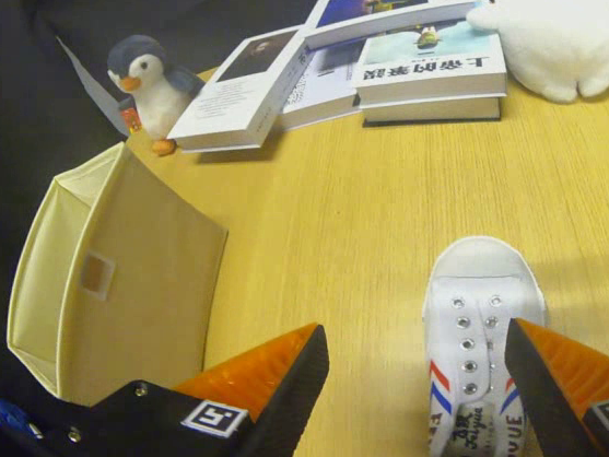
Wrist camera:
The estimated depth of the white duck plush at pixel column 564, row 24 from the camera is 22.7cm.
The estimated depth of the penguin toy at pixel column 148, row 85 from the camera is 51.2cm.
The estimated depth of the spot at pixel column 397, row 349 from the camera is 28.4cm.
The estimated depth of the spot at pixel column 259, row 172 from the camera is 47.8cm.
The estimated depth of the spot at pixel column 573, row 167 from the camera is 26.4cm.
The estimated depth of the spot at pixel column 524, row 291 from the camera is 20.9cm.
